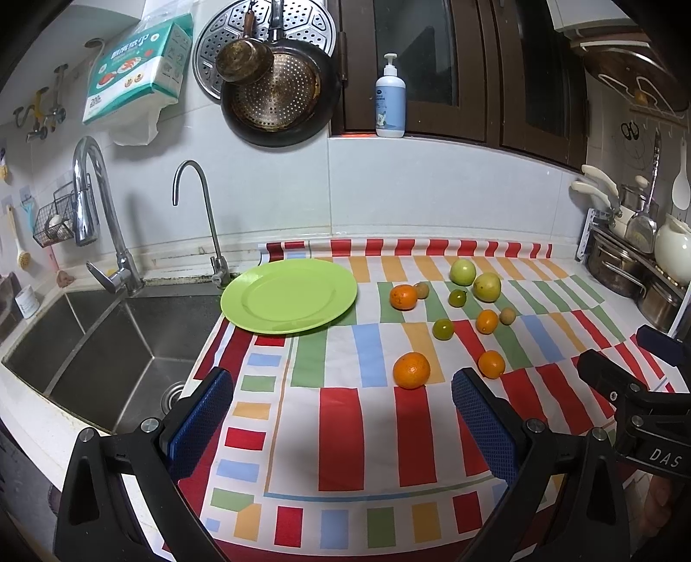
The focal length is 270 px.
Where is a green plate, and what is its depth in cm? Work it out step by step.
Pixel: (286, 295)
Edges: (221, 306), (356, 286)
Size in the image = sqrt((356 - 221)**2 + (306 - 286)**2) = 136 px
True size ~ 21.7 cm
Depth = focal length * true size / size in the image = 270 * 21.7 / 136 = 43.1 cm
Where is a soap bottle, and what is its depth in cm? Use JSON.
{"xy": [389, 90], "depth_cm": 39.5}
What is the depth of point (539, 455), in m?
0.047
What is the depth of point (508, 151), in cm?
49.3
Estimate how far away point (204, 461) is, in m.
0.194
